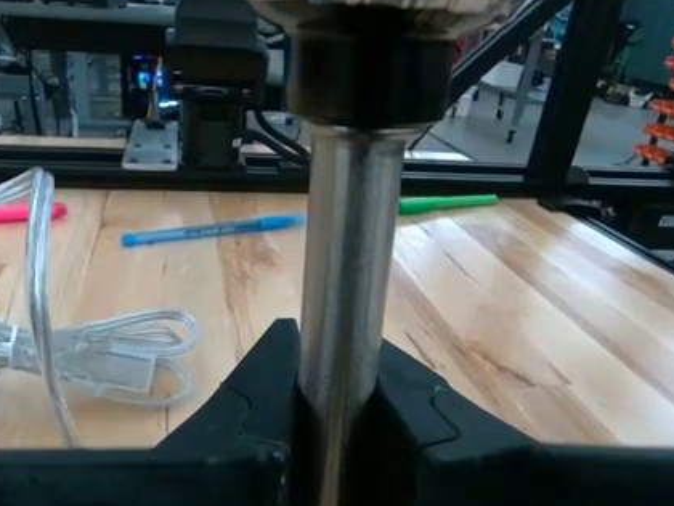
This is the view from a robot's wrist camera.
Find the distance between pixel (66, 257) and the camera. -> approx. 30.9cm
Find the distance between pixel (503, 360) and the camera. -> approx. 29.4cm
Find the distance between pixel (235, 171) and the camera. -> approx. 45.0cm
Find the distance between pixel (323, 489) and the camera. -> approx. 7.4cm
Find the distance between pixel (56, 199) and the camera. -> approx. 38.0cm
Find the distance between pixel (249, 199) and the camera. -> approx. 44.0cm
